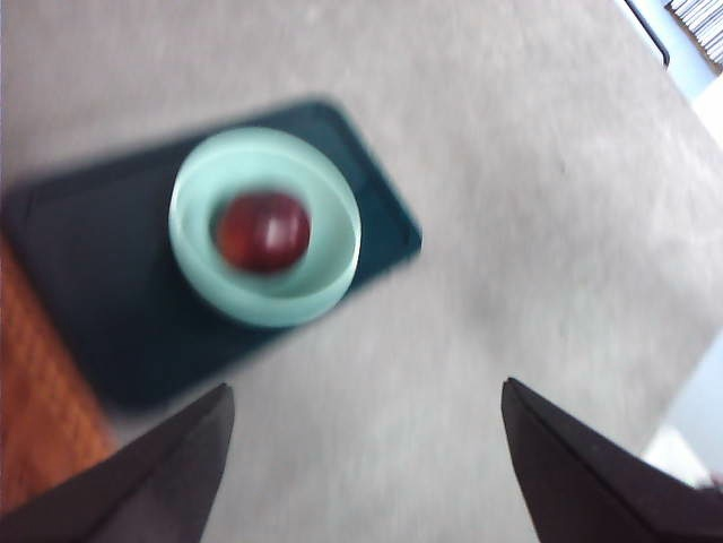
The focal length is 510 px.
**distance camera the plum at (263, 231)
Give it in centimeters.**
32.7cm.

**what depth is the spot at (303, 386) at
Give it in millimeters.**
The depth is 354mm.

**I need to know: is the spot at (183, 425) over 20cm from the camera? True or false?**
false

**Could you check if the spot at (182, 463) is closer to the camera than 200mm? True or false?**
true

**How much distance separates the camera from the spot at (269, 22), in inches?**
Around 18.2in.

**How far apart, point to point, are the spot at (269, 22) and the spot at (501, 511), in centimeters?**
They're about 45.1cm apart.

